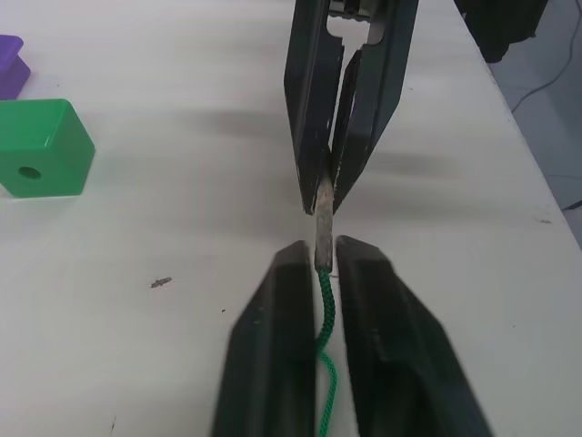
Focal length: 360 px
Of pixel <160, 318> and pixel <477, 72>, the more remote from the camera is pixel <477, 72>.
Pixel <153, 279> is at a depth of 12.8cm.
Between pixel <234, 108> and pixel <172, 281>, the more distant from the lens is pixel <234, 108>.
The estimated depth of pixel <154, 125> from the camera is 17.5cm.
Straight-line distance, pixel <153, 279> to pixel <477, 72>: 21.0cm.
